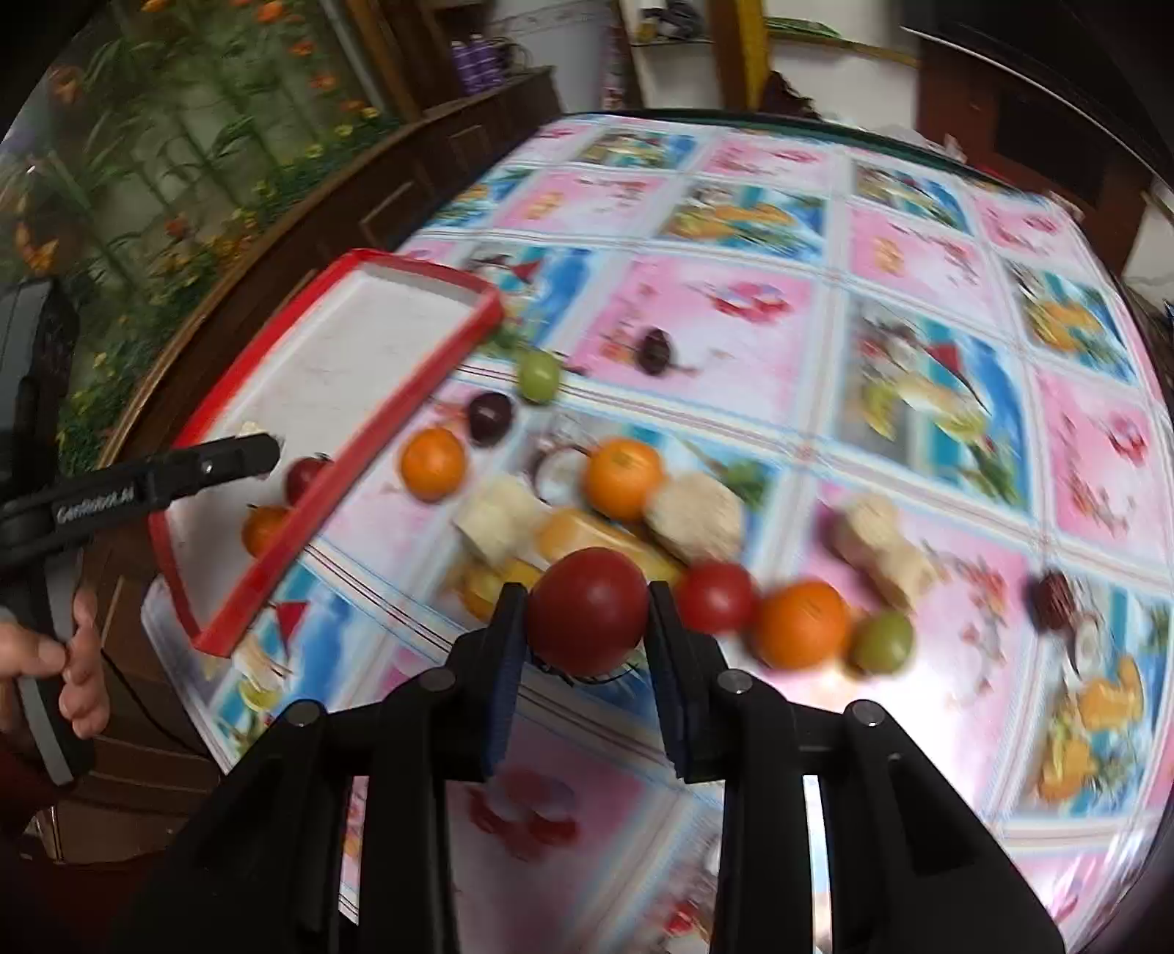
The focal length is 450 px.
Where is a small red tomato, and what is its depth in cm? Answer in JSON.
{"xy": [305, 474], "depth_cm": 21.7}
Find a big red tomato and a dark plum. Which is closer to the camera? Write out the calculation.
Big red tomato: pixel (588, 621), depth: about 10.2 cm
Dark plum: pixel (490, 417), depth: about 21.8 cm
Compare the depths: 10.2 < 21.8
Answer: big red tomato
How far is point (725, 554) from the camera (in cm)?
15.9
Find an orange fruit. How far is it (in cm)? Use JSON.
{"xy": [265, 529], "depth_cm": 20.2}
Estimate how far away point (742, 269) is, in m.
0.260
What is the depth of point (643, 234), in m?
0.302
